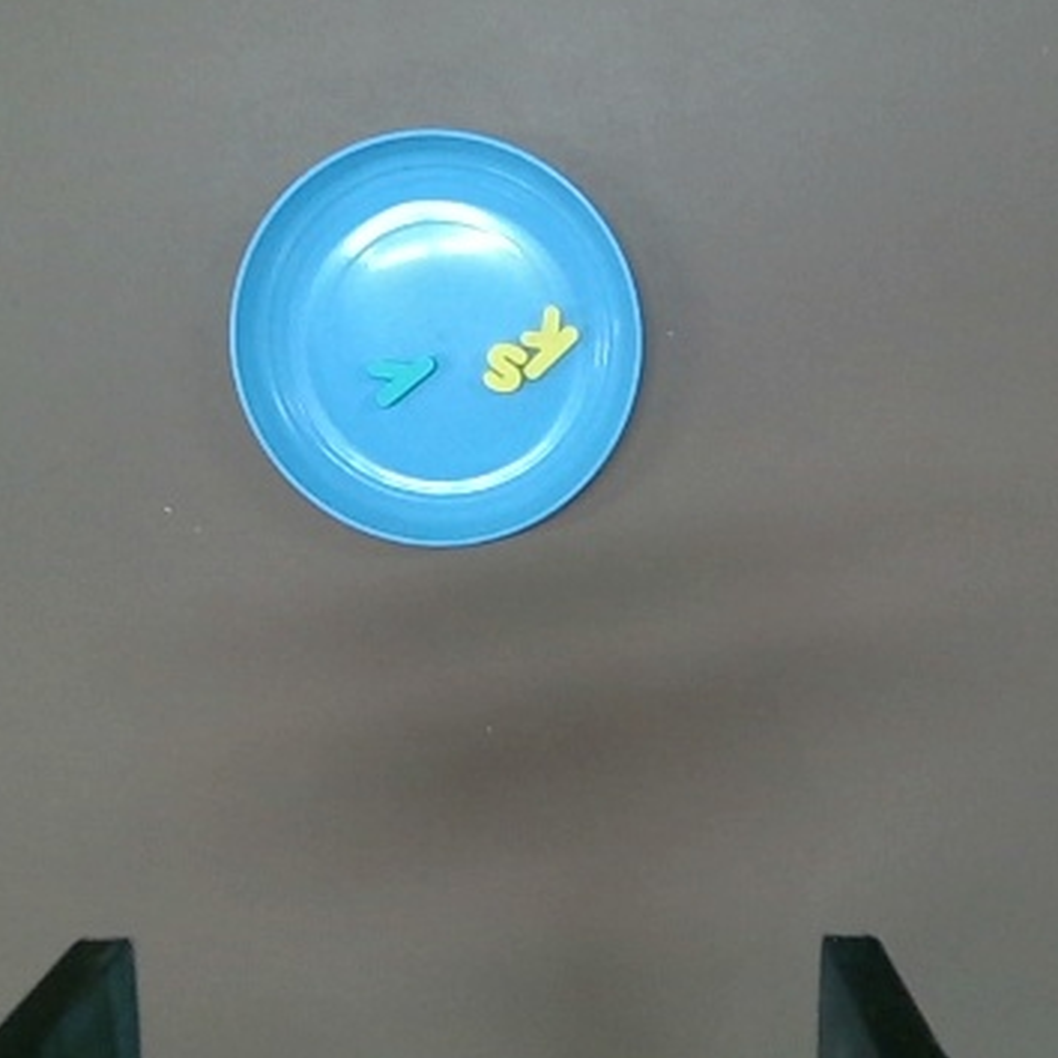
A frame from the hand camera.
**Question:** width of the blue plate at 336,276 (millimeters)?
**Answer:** roughly 198mm

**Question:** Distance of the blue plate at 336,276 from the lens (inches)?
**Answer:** roughly 22.2in

